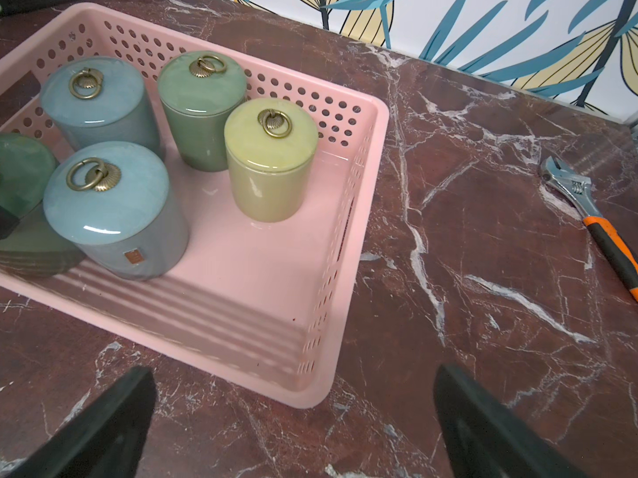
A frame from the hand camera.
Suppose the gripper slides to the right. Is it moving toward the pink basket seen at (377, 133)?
Yep
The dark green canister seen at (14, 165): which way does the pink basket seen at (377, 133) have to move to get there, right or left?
Left
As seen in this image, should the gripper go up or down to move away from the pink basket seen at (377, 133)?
Down
